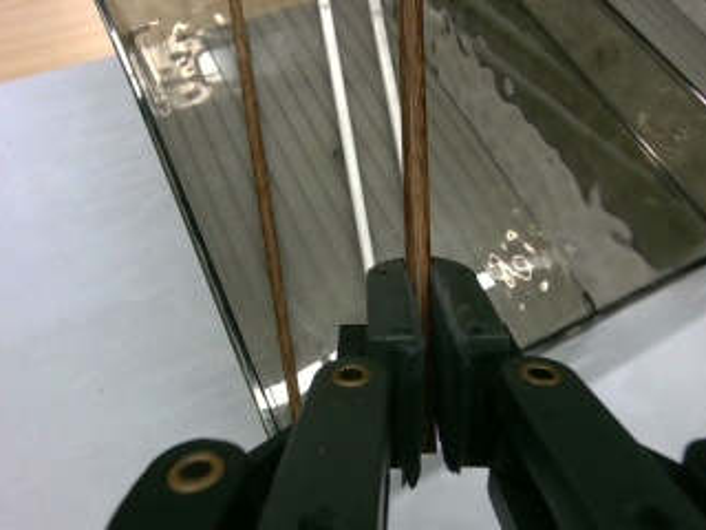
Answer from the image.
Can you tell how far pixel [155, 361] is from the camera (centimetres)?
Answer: The camera is 20.2 centimetres from pixel [155, 361].
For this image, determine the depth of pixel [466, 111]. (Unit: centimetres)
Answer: 25.8 centimetres.
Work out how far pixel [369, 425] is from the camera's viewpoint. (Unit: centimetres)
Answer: The depth is 6.0 centimetres.
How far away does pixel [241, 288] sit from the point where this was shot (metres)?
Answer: I'd estimate 0.212 metres.
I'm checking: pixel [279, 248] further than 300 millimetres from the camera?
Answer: No
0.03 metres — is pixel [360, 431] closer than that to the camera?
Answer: No
